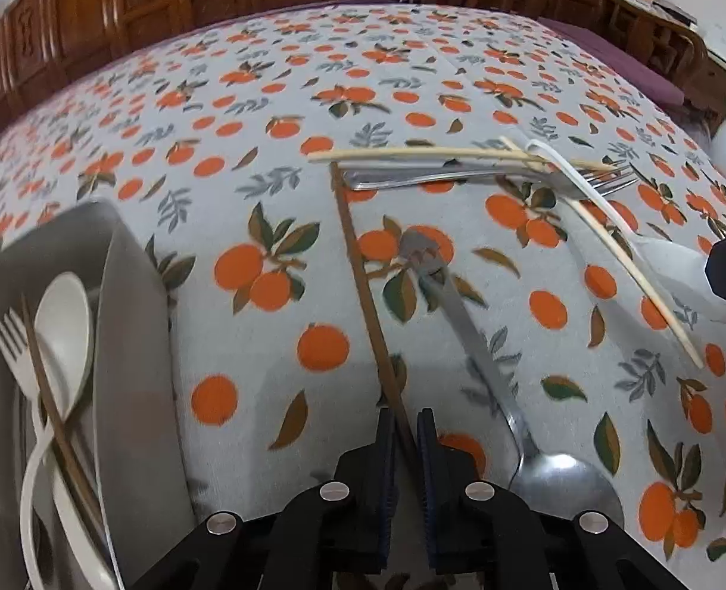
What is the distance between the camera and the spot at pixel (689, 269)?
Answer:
84 millimetres
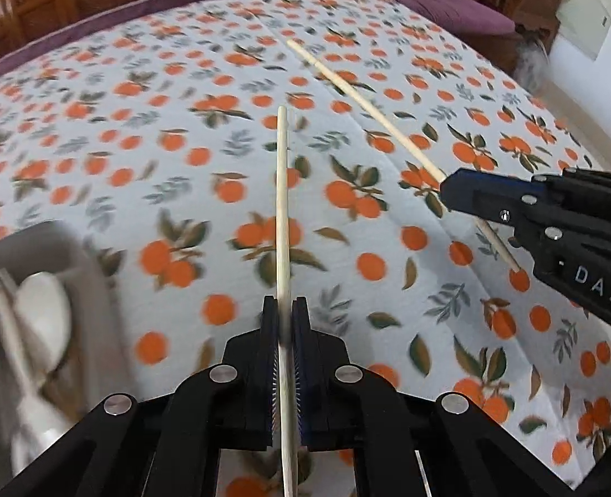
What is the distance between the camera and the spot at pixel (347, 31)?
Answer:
419 millimetres
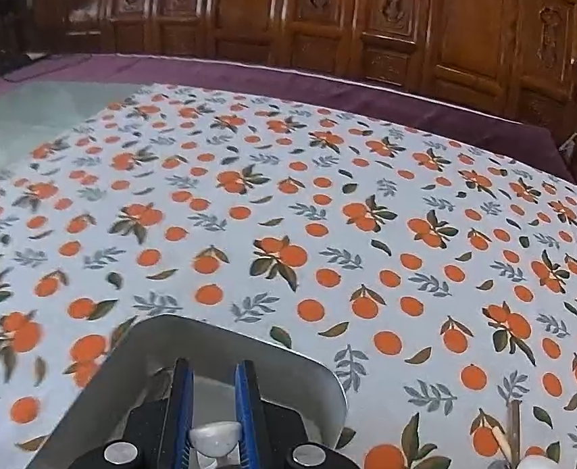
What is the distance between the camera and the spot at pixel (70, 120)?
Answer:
574 millimetres
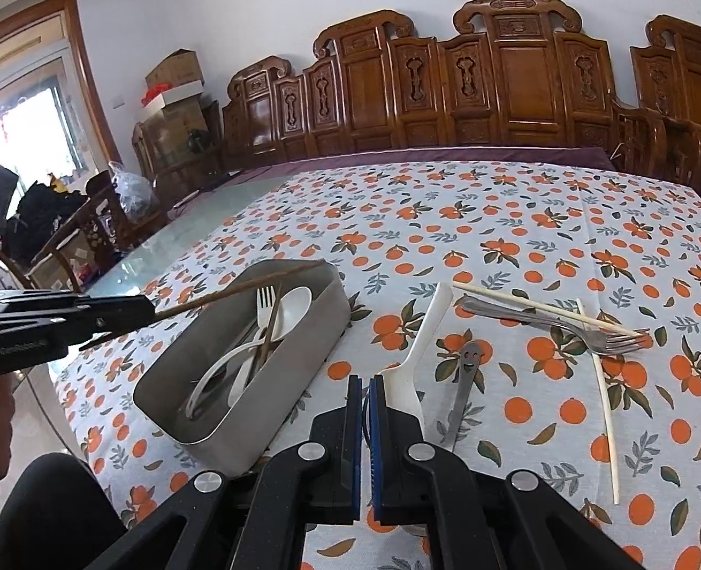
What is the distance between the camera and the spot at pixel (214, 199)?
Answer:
975 millimetres
